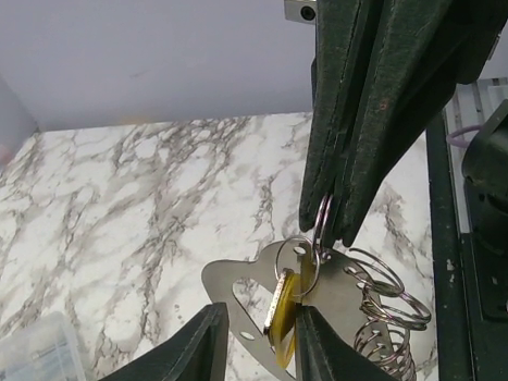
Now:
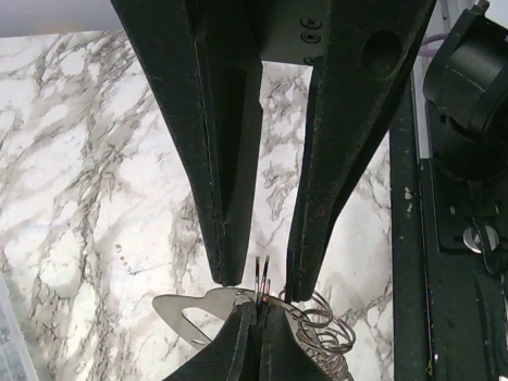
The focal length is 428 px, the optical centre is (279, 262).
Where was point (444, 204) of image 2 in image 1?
[486, 275]
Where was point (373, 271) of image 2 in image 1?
[418, 337]
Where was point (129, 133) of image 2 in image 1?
[191, 207]
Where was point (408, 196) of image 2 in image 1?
[450, 267]
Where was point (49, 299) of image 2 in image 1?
[111, 353]
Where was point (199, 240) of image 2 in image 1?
[252, 302]
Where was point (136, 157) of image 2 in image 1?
[196, 227]
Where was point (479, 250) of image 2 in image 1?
out of view
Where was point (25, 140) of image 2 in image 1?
[100, 212]
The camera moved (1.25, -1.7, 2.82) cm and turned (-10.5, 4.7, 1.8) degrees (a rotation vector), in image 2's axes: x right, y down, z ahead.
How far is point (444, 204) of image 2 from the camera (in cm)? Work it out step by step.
Same point in image 1: (486, 275)
Lens distortion: small
Corrected for the turn = (486, 275) rotated by (10.5, -4.7, -1.8) degrees = (446, 191)
Shift in y = 191 - 204 = -13 px
Pixels from centre = 191 - 262 = -71 px
Depth = (focal length * move down - pixels from centre * move ahead) / shift = (428 * (-1.7) - (-71) * 2.82) / (-13) = (-727.6 - (-200.22)) / (-13) = -527.38 / (-13) = 40.6 cm
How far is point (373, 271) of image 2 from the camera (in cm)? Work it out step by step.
Same point in image 1: (418, 337)
Lens distortion: small
Corrected for the turn = (418, 337) rotated by (10.5, -4.7, -1.8) degrees = (379, 253)
Shift in y = 253 - 271 = -18 px
Pixels from centre = 253 - 262 = -9 px
Depth = (focal length * move down - pixels from centre * move ahead) / shift = (428 * (-1.7) - (-9) * 2.82) / (-18) = (-727.6 - (-25.38)) / (-18) = -702.22 / (-18) = 39.0 cm
